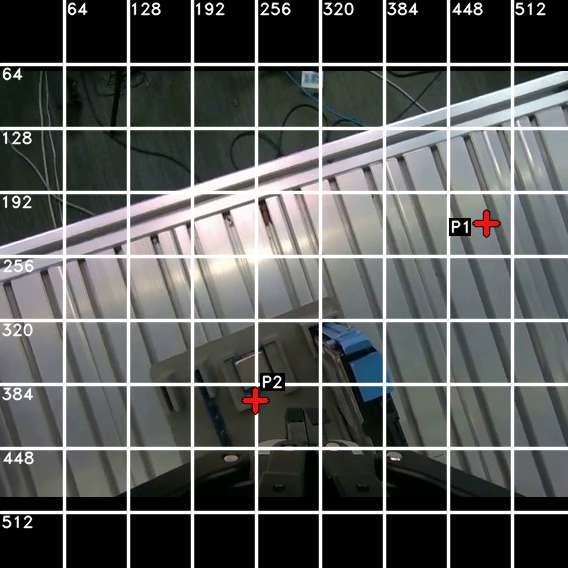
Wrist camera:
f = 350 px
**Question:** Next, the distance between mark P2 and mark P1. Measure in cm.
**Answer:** Approximately 31.7 centimetres.

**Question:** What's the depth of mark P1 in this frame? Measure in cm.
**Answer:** Approximately 38.7 centimetres.

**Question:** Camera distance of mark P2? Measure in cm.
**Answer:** Approximately 36.2 centimetres.

